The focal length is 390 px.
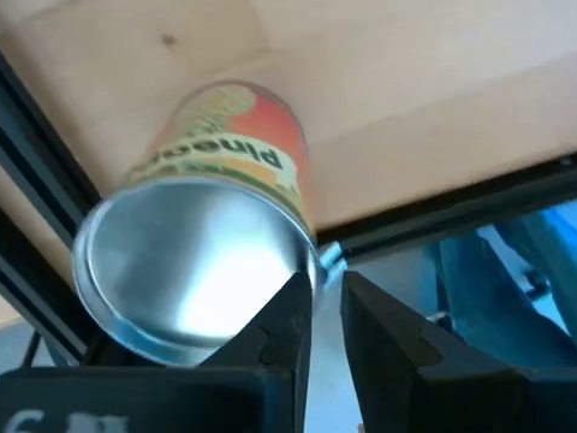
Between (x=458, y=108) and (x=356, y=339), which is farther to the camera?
(x=458, y=108)

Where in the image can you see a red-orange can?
[212, 206]

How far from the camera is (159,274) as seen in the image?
11.5 cm

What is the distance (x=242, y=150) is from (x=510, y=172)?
158 mm

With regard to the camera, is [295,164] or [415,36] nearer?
[295,164]

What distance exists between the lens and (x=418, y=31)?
0.166 meters

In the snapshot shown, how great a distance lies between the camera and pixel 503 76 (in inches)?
6.94

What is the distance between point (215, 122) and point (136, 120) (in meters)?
0.077

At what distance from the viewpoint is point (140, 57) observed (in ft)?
0.563

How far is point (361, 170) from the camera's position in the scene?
202 mm

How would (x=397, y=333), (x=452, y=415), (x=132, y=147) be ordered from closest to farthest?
(x=452, y=415), (x=397, y=333), (x=132, y=147)

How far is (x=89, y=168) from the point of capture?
200 mm

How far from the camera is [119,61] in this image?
0.566 feet

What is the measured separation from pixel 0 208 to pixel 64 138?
0.058 meters

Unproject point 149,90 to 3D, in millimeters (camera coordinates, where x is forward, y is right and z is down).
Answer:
(179, -65, -58)

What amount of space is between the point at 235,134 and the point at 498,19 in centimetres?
12.7

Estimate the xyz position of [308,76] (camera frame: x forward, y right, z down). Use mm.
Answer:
(176, 9, -63)

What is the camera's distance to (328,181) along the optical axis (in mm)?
205
